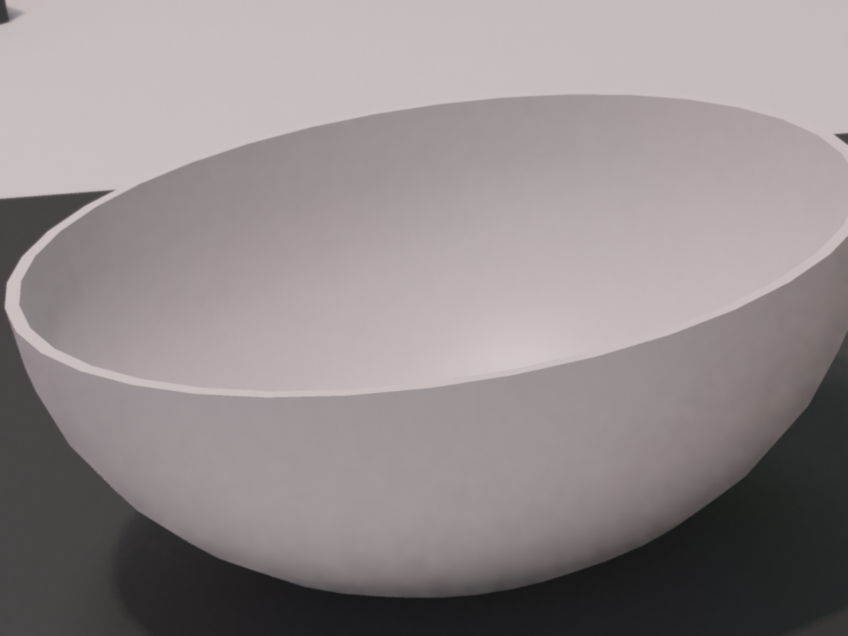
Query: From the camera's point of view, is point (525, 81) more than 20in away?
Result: yes
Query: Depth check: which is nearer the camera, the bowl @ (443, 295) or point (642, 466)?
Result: point (642, 466)
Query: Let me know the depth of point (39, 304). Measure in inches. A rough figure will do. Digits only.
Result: 32
